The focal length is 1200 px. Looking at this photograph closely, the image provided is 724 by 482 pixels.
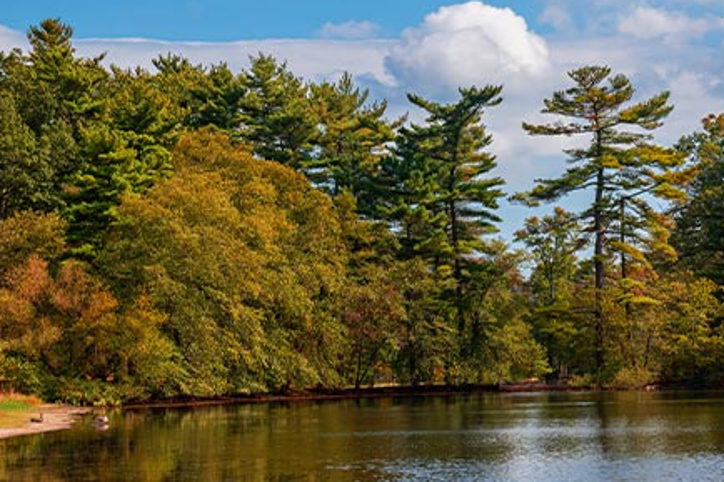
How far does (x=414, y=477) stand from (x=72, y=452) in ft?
57.3

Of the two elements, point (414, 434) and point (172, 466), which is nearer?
point (172, 466)

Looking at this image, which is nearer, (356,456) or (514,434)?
(356,456)

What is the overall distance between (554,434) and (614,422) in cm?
876

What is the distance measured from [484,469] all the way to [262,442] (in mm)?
15816

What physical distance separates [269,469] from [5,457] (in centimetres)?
1226

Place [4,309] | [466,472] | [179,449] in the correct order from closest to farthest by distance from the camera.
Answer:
[466,472]
[179,449]
[4,309]

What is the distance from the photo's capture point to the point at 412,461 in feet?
142

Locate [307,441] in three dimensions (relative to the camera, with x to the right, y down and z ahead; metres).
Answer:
(-2.42, 8.97, 53.82)

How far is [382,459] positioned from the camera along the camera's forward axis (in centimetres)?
4394

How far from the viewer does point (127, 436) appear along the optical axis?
58259 millimetres

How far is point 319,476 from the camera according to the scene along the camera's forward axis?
127 feet

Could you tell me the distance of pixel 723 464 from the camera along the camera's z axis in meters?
39.2

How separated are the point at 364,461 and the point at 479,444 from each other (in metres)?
8.68

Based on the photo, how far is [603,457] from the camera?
43.1 meters

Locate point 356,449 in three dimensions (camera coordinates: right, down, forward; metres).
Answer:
(-0.23, 8.45, 48.66)

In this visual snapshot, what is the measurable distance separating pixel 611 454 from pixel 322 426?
23627mm

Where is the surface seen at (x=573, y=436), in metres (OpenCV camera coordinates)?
(9.55, 8.84, 54.02)

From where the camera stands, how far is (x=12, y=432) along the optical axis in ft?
198

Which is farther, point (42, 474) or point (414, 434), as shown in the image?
point (414, 434)

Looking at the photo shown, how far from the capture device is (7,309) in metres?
79.6

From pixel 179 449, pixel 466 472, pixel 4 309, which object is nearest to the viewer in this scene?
pixel 466 472

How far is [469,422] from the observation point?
66470mm
